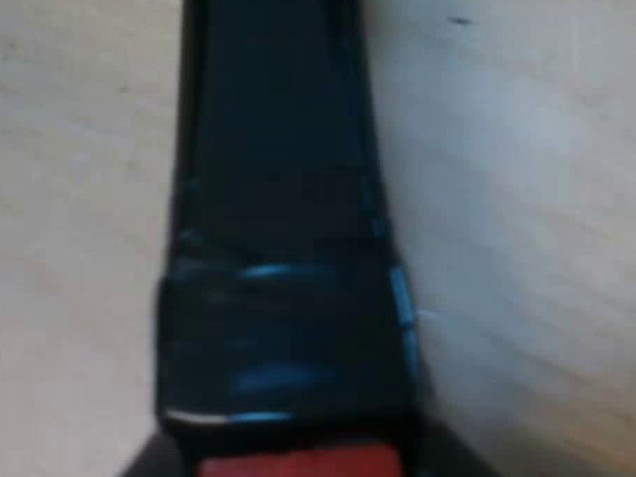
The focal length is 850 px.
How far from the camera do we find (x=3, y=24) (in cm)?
15.4

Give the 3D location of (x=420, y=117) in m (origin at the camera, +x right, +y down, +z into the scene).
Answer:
(0.017, -0.020, 0.143)

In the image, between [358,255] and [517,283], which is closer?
[358,255]

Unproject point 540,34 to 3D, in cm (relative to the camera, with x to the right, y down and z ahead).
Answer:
(3.7, -3.4, 14.7)

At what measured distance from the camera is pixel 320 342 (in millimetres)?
88

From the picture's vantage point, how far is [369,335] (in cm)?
8.9

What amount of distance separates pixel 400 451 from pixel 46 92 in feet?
0.32

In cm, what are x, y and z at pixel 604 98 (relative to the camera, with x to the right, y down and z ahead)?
(4.6, -2.3, 14.2)

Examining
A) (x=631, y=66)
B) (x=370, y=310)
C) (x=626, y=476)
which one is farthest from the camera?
(x=631, y=66)

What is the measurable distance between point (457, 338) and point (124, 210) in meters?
0.06

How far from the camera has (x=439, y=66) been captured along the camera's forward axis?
0.479 ft

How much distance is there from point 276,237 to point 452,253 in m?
0.05

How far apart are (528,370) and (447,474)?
0.162 ft

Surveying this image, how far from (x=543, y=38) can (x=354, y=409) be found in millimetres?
87

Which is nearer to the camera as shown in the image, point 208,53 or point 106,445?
point 208,53

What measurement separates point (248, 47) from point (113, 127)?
2.00 inches

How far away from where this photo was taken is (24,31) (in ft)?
0.50

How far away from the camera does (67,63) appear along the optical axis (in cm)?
15.1

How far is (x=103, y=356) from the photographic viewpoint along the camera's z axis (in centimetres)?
13.4

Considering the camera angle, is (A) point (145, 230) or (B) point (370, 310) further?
(A) point (145, 230)

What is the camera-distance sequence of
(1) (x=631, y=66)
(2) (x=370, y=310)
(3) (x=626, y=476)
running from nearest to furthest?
(2) (x=370, y=310)
(3) (x=626, y=476)
(1) (x=631, y=66)

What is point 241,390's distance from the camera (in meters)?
0.09

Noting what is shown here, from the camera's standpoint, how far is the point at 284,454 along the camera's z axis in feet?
0.27
